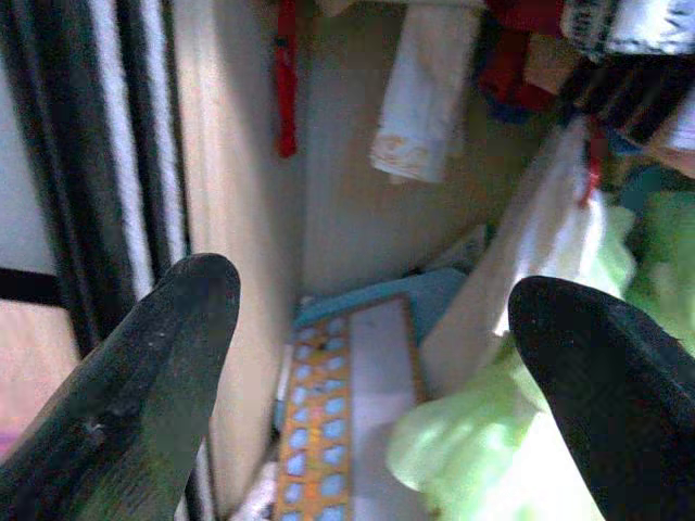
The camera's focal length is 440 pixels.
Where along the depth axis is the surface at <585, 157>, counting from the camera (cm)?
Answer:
30.3 cm
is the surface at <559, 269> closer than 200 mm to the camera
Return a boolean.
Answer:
false
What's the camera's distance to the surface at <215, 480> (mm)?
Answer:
502 mm
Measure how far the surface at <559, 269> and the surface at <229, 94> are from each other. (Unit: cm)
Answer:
28.7 cm
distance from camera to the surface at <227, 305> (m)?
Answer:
0.093 m
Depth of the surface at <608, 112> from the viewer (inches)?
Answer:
11.3 in
